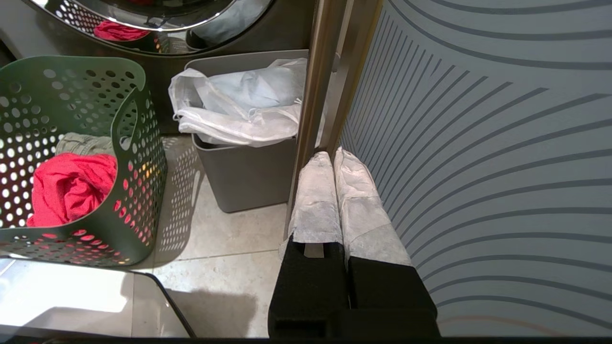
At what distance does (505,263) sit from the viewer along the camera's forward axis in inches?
8.14

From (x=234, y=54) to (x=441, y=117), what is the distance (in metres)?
0.581

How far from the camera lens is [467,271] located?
243mm

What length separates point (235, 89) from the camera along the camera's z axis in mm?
601

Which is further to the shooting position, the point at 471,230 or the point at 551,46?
the point at 471,230

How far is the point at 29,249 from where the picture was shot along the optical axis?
1.639ft

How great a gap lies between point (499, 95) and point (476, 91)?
0.019m

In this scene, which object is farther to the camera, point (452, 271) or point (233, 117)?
point (233, 117)

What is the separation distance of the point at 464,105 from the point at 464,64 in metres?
0.029

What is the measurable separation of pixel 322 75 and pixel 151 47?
545 mm

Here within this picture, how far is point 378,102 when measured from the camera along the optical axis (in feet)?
1.132

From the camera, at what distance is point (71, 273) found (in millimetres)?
678

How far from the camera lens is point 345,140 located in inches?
18.23

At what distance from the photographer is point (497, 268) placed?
213 millimetres

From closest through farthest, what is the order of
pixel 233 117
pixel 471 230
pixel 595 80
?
pixel 595 80, pixel 471 230, pixel 233 117

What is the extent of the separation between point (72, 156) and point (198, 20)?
38.8cm

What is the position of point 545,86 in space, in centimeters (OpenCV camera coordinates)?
(13.1, -4.6, 16.6)

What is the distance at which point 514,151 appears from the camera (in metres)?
0.191

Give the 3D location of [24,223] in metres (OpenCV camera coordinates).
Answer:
(-0.569, 0.107, 0.618)

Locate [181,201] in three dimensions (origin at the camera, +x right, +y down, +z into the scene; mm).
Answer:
(-324, 79, 800)

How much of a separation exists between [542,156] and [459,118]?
68 mm

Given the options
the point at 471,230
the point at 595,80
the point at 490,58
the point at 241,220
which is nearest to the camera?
the point at 595,80

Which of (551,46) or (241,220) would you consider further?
(241,220)
